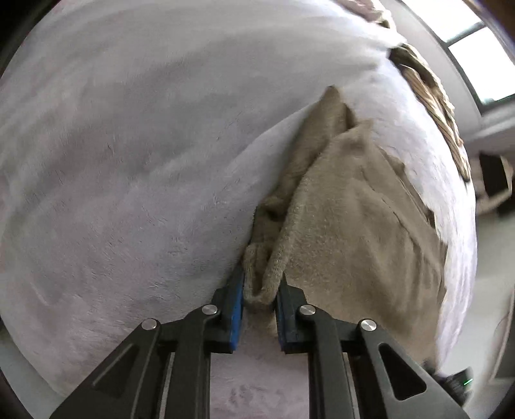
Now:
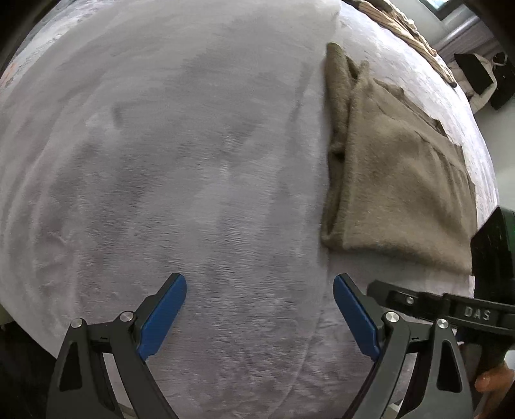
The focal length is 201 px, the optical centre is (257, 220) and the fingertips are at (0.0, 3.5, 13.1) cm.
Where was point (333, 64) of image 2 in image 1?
[322, 109]
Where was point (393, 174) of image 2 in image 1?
[342, 250]
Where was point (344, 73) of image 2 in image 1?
[330, 121]
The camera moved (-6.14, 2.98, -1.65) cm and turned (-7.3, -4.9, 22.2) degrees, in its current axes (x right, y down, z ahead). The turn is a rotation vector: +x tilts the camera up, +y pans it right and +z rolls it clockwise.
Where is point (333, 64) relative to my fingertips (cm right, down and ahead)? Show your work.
Match in image 1: (322, 109)
Lens distortion: too large to triangulate
Depth by eye ≈ 18.8 cm
Right of the camera ≈ 9.9 cm
Down from the camera ≈ -20.2 cm
From the fingertips = (right, down, depth) − fingertips = (9.9, -20.2, 18.8) − (0.0, 3.5, 13.1) = (9.9, -23.7, 5.7) cm
Between the fingers? no
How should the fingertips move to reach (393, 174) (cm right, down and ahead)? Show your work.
Match in image 1: (342, 250)
Lens distortion: too large to triangulate
Depth by eye ≈ 17.0 cm
Right of the camera ≈ 14.2 cm
Down from the camera ≈ -4.8 cm
From the fingertips = (right, down, depth) − fingertips = (14.2, -4.8, 17.0) − (0.0, 3.5, 13.1) = (14.2, -8.3, 3.9) cm
Between the fingers? no
